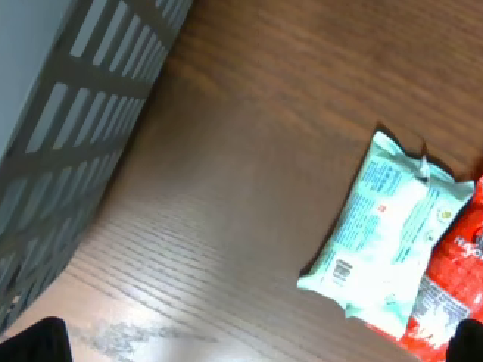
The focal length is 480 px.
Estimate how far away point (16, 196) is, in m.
0.165
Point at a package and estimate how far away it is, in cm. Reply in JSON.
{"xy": [407, 199], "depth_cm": 34.5}
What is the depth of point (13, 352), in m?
0.079
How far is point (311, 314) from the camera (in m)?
0.381
